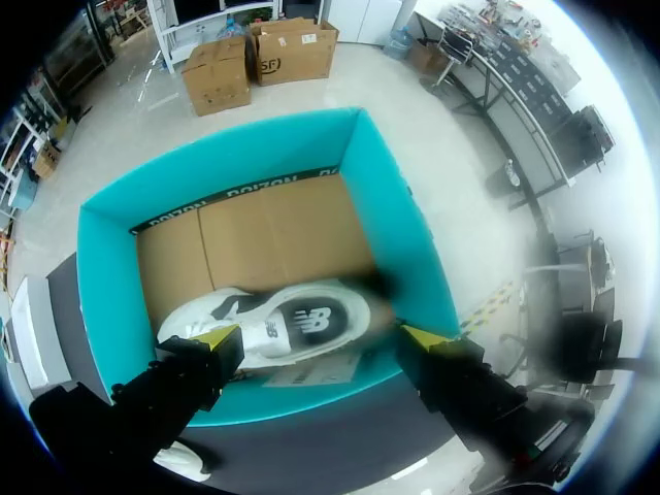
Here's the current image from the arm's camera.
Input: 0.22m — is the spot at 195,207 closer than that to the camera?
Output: no
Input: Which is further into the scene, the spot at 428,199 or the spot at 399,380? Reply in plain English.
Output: The spot at 428,199 is further.
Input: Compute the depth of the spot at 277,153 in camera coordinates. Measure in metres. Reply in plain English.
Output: Looks like 0.265m.
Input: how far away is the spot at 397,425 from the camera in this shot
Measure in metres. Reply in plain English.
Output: 0.291m, roughly.
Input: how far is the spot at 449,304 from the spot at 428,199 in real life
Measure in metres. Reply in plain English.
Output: It comes to 1.324m.
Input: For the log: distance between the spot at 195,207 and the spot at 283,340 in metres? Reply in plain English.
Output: 0.259m
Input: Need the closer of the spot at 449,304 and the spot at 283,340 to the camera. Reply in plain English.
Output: The spot at 449,304 is nearer.
